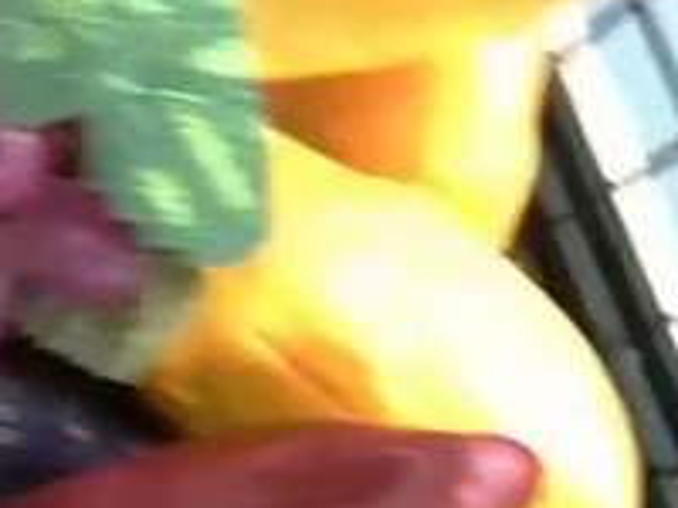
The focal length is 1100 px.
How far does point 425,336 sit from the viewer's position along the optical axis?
0.178 meters

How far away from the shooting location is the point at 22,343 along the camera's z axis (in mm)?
175

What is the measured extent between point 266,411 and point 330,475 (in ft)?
0.074

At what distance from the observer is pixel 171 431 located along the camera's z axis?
0.590 feet

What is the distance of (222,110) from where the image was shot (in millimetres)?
145

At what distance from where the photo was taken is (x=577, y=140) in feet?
0.987

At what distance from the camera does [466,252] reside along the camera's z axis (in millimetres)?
190

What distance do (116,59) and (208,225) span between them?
0.024m

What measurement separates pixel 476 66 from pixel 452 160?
0.059ft

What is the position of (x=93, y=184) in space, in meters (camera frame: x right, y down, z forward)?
(-0.031, -0.009, 0.138)

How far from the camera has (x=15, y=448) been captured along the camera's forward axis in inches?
6.72

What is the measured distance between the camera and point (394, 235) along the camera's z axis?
18.2 cm

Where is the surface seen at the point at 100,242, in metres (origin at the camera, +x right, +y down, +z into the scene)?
(-0.034, -0.002, 0.152)

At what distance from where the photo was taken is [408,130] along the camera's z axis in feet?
0.708

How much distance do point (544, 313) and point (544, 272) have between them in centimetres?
10.8

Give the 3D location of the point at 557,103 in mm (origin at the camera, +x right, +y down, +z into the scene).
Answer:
(54, -38, 302)
